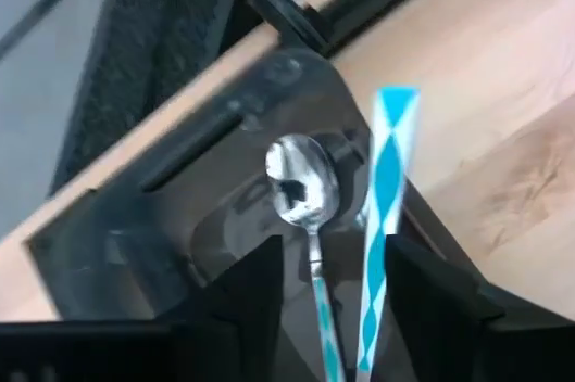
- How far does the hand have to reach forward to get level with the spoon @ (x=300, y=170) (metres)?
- 0.079 metres
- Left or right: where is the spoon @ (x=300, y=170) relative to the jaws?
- Left
